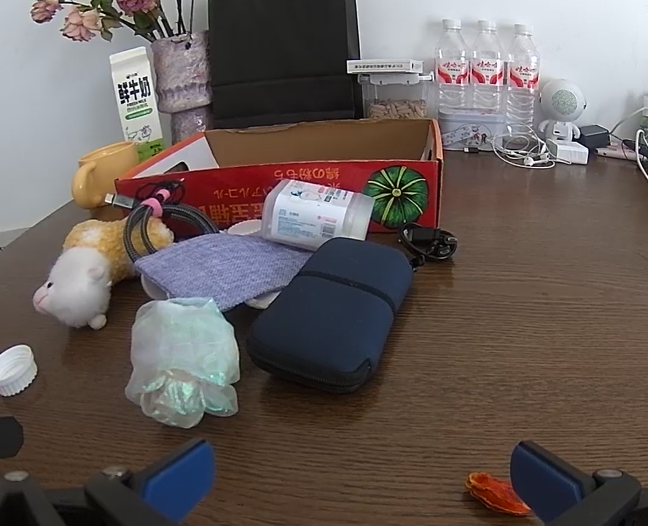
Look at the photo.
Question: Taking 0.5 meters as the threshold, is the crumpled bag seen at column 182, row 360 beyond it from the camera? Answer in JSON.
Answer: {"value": false}

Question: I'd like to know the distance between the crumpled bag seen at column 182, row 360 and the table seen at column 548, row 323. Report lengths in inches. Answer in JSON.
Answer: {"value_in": 8.9}

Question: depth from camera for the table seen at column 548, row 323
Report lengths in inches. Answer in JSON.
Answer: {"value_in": 10.9}

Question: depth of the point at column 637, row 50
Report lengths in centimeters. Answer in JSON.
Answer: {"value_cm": 64.5}

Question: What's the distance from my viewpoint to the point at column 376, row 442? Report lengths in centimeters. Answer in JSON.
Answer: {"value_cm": 20.5}

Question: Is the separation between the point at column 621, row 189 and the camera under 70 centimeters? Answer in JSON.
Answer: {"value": true}

